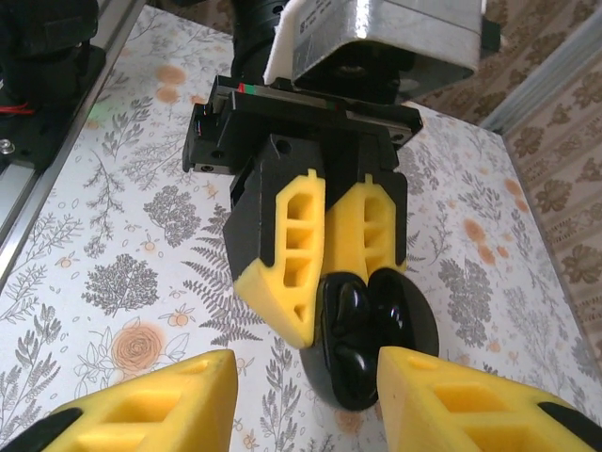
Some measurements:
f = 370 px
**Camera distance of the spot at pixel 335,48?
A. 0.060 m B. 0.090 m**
B

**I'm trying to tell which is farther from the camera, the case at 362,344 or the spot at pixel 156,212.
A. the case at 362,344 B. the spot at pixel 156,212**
B

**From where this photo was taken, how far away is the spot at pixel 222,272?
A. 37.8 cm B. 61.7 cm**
A

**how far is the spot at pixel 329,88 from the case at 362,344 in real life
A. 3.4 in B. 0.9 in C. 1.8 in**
A

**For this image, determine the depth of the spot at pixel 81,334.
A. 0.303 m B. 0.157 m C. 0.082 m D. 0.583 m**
A

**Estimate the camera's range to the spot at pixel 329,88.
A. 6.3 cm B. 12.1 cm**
B

